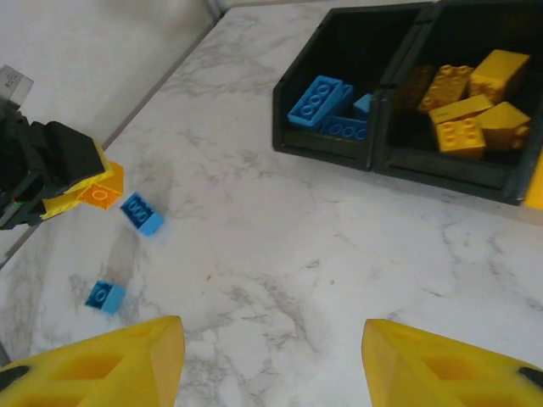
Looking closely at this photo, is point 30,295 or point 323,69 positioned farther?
point 30,295

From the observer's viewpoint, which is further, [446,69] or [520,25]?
[446,69]

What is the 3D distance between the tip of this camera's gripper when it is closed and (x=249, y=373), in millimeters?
225

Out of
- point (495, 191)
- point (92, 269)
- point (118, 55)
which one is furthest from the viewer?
point (118, 55)

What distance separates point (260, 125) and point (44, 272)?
0.374 m

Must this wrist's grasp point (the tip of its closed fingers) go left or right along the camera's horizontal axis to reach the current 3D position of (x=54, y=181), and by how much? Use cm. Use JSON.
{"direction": "left", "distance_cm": 16.7}

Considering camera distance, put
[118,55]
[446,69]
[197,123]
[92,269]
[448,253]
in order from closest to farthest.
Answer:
[448,253]
[446,69]
[92,269]
[197,123]
[118,55]

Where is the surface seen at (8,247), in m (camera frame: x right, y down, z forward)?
(-0.458, 0.071, 0.577)

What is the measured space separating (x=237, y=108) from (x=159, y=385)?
0.469 m

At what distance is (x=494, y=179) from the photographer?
0.255 meters

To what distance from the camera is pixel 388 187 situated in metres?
0.331

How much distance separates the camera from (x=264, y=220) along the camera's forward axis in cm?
37.1

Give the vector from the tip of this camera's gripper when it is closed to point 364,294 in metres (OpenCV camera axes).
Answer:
(0.079, 0.040, 0.193)

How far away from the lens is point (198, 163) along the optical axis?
0.471m

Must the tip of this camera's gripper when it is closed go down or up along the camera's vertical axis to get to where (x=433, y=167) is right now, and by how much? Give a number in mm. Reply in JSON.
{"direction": "up", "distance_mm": 69}

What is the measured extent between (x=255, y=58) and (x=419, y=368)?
22.59 inches

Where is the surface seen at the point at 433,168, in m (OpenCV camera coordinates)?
(0.137, -0.032, 0.282)

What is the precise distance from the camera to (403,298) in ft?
0.893

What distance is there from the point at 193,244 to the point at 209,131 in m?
0.191

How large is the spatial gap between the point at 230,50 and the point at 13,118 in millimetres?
442

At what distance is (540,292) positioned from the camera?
0.238m

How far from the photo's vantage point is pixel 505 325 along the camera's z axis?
0.774 ft

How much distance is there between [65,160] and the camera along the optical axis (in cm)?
26.6

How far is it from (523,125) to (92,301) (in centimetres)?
46.2

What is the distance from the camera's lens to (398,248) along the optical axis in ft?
0.970

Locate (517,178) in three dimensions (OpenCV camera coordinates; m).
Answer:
(0.181, -0.020, 0.242)
